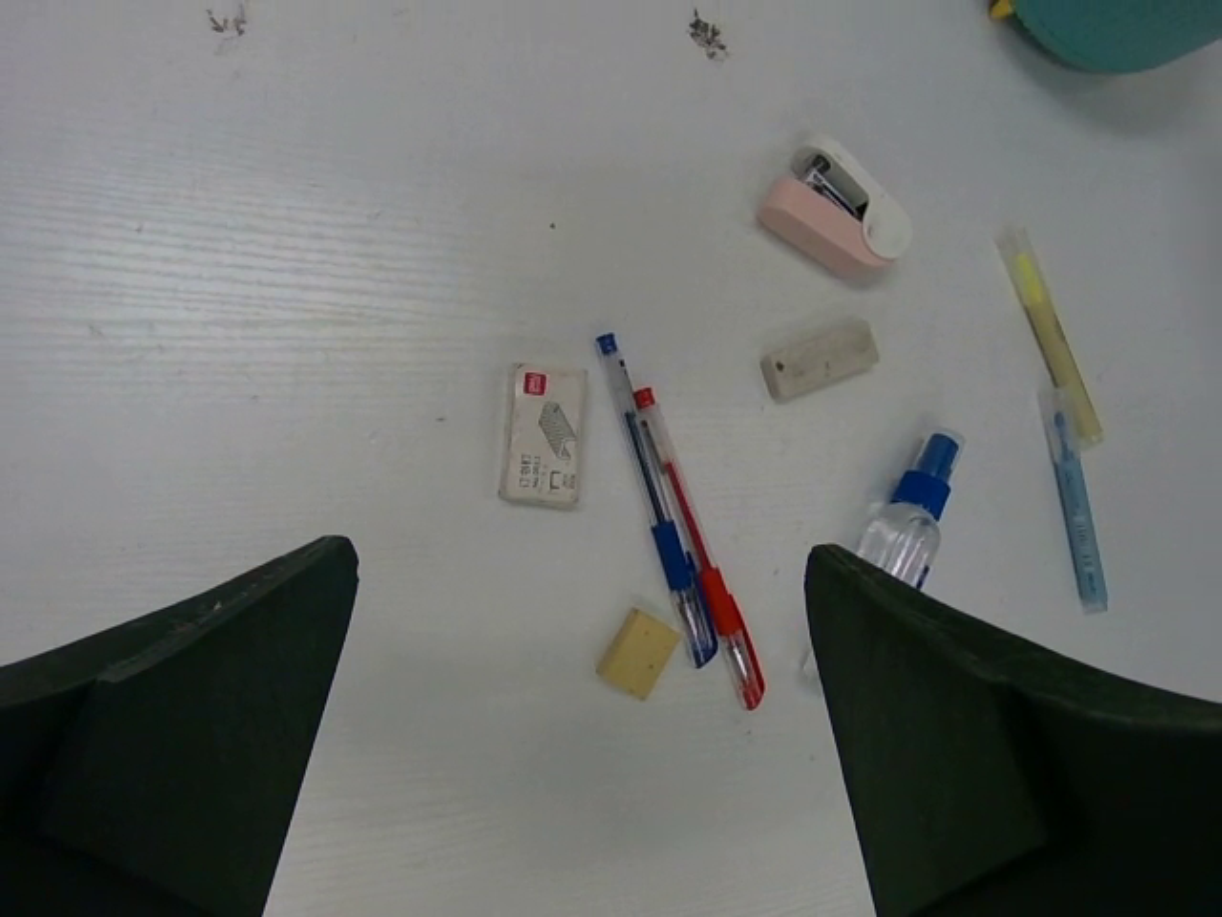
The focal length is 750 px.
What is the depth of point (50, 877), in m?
0.072
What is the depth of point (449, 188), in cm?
30.3
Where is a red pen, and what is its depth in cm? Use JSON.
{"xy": [722, 610], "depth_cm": 32.5}
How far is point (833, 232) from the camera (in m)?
0.326
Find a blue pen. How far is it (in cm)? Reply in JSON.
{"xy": [676, 564], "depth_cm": 32.0}
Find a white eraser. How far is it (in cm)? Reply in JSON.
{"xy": [541, 472], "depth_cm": 29.7}
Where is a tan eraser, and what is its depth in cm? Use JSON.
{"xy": [634, 660], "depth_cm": 31.1}
